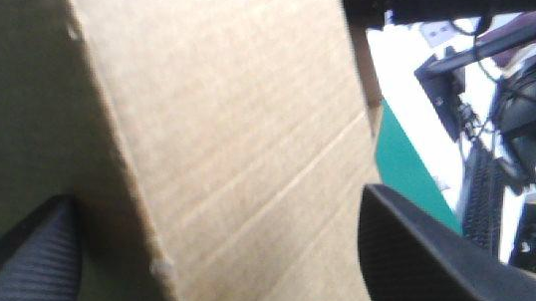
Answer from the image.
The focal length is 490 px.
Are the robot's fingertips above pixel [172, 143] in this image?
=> no
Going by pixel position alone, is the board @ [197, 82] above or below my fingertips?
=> above
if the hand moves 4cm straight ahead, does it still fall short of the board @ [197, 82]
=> no
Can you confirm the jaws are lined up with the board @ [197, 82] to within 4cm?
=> yes
